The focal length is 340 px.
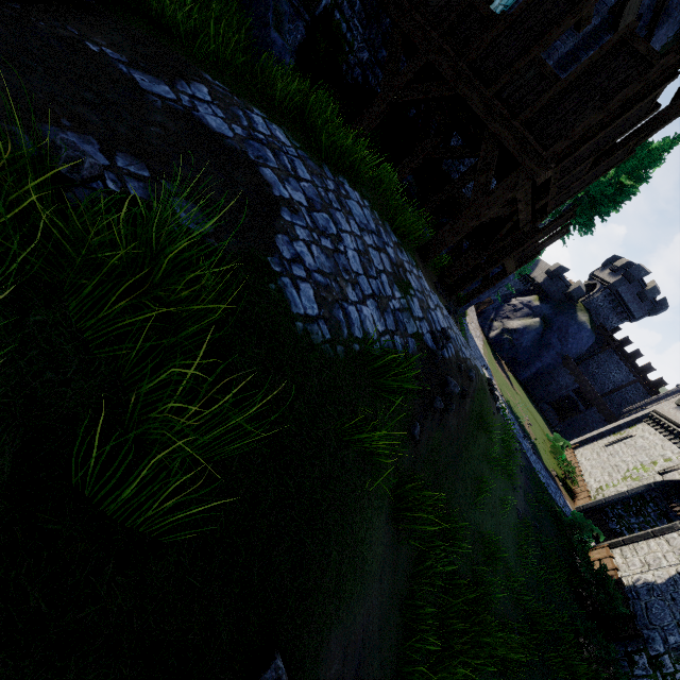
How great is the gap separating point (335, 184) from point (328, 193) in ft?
1.55

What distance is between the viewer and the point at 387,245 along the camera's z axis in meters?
5.43

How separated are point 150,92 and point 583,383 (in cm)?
4697

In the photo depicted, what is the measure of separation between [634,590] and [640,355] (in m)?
38.7

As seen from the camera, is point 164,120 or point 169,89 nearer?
point 164,120

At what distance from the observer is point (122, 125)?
2.63 metres

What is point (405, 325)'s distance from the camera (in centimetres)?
477

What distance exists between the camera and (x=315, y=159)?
187 inches

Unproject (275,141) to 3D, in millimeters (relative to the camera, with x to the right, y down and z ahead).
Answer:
(-795, -2450, 4203)

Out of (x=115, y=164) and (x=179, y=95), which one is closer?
(x=115, y=164)

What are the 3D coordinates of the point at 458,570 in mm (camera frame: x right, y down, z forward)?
(1867, 3626, 5359)

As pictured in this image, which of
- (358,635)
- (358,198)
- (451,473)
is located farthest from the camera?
(451,473)

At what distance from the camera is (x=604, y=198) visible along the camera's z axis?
932 inches

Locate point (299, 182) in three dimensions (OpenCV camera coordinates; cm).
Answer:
(-49, -190, 410)

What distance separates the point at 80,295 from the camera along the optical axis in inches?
60.5

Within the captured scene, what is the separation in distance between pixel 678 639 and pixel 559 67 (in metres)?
23.2

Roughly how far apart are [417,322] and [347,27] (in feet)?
27.2

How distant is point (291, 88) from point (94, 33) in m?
2.83

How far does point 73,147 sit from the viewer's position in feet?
6.43

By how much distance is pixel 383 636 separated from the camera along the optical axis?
11.5ft

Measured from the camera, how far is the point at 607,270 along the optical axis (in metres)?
42.5

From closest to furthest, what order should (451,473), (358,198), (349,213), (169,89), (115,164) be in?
(115,164)
(169,89)
(349,213)
(358,198)
(451,473)

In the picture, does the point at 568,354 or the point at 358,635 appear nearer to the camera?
the point at 358,635
